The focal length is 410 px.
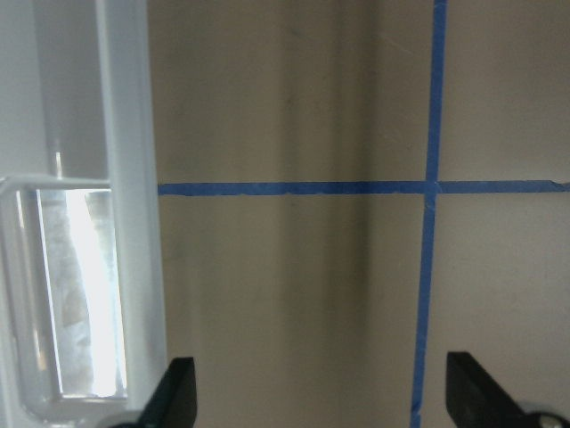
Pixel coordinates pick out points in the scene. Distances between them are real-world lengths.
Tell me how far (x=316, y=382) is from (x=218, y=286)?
0.398ft

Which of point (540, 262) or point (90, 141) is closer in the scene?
point (90, 141)

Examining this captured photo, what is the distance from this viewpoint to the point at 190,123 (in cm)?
31.1

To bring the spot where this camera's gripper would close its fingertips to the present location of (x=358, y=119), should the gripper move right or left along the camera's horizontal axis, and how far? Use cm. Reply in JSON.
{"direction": "right", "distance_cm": 4.3}

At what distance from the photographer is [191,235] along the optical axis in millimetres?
327

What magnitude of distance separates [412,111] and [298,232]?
129mm

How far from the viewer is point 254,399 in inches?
14.15

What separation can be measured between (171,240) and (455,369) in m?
0.243

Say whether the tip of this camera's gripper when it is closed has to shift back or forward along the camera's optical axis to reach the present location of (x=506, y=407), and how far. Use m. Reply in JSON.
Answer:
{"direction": "back", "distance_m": 0.050}

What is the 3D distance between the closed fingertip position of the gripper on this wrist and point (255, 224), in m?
0.180

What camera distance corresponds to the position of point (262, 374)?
13.99 inches

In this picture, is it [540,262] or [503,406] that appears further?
[540,262]

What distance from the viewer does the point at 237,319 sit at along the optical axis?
344 millimetres

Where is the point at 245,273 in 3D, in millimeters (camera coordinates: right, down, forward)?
(-34, 48, 337)

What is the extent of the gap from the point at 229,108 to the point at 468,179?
199 mm

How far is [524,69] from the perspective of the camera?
32.1cm

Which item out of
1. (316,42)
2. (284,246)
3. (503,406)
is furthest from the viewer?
(284,246)

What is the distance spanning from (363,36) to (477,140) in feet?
0.399

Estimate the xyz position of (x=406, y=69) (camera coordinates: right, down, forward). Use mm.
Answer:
(91, -109, 315)

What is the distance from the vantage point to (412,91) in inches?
12.53

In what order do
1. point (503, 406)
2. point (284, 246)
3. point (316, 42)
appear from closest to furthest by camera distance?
1. point (503, 406)
2. point (316, 42)
3. point (284, 246)

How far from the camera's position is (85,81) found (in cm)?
29.9

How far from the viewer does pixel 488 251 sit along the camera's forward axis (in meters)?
0.348

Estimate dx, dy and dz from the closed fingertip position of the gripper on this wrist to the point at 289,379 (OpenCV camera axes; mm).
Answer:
(-9, 85, 198)

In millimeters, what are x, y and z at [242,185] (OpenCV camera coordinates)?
(-34, -22, 323)

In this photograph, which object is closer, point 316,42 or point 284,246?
point 316,42

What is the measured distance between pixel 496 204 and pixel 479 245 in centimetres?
3.6
